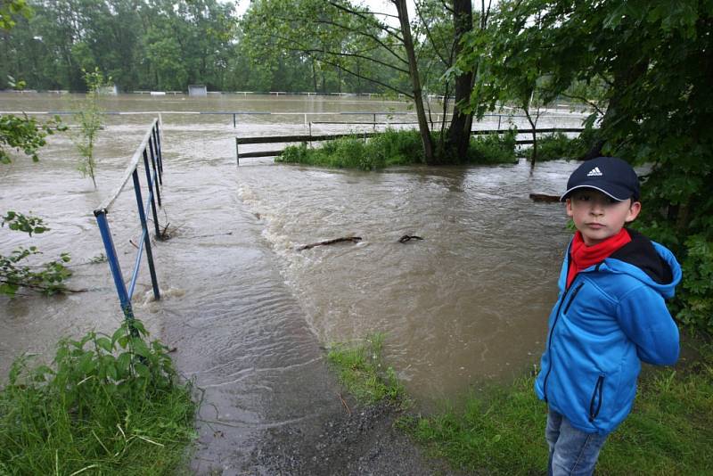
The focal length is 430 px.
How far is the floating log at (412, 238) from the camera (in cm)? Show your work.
Endpoints: (398, 242), (422, 237)
Actual size ≈ 37.0 cm
Apparent size = √((422 − 398)² + (242 − 237)²) = 25 px
Distance from the camera = focal length × actual size ÷ apparent size = 430 × 37.0 ÷ 25 = 636.4 cm
